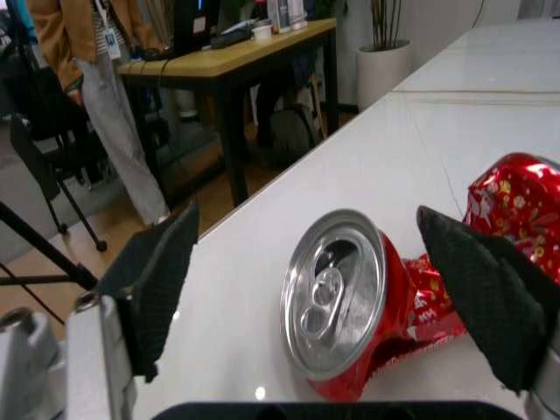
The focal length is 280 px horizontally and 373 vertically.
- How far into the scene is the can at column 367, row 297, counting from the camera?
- about 0.097 m
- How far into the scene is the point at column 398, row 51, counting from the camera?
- about 1.918 m
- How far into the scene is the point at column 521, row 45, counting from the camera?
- about 0.419 m
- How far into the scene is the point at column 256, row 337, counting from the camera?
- about 0.140 m
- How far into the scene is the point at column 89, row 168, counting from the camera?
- about 2.367 m
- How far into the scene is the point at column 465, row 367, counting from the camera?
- about 0.113 m
